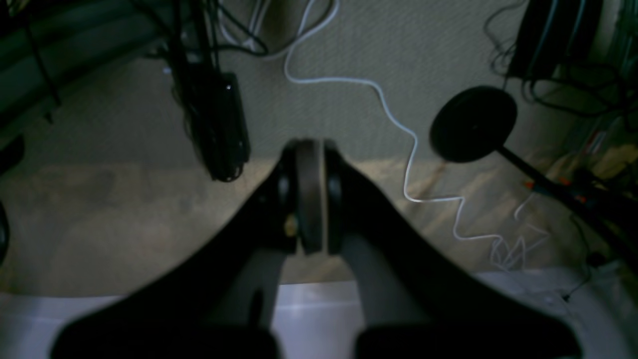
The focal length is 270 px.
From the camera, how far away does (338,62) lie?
596 millimetres

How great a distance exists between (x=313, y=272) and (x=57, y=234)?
0.820m

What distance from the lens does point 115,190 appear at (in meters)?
0.731

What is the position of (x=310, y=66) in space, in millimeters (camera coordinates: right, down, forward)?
(-20, -248, 595)

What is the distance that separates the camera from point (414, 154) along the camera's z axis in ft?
2.529

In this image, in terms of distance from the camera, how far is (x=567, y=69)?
25.55 inches

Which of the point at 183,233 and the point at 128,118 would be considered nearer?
the point at 128,118

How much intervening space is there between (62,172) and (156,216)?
24.2 centimetres

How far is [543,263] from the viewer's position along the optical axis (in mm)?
1219

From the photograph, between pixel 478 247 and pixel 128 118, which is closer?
pixel 128 118

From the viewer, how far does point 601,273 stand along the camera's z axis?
1249 millimetres

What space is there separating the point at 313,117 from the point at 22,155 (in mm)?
704

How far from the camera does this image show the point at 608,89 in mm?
698

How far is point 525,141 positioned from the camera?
30.24 inches

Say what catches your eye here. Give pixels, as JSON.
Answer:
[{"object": "white cord", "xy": [399, 124]}]

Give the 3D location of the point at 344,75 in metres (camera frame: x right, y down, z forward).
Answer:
(0.055, -0.235, 0.616)

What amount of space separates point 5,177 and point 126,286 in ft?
1.653
